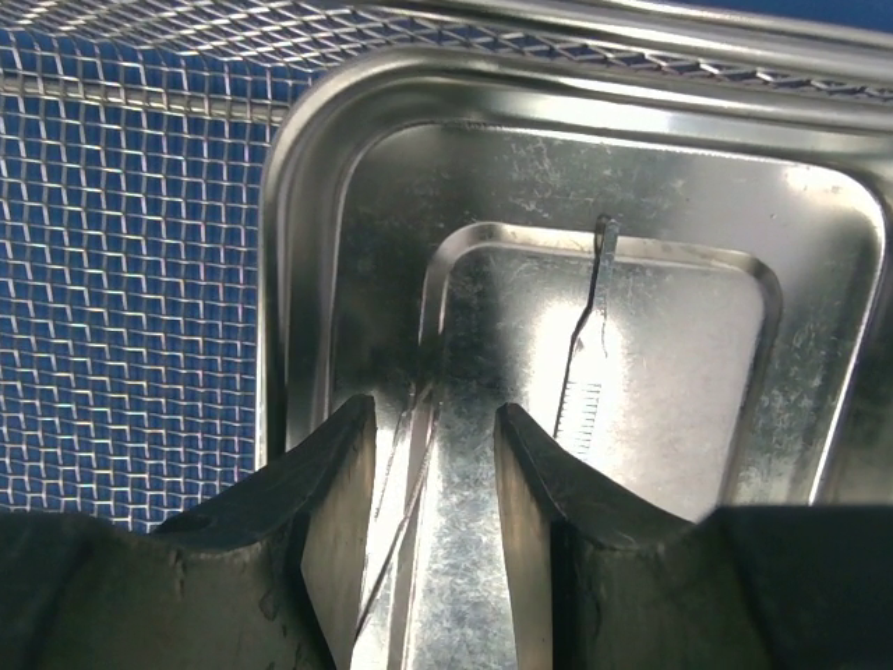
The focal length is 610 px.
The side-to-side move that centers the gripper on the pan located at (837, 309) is 0.109 metres right.
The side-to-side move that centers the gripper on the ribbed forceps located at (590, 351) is 0.042 metres right.
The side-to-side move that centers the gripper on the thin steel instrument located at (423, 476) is 0.003 metres left.
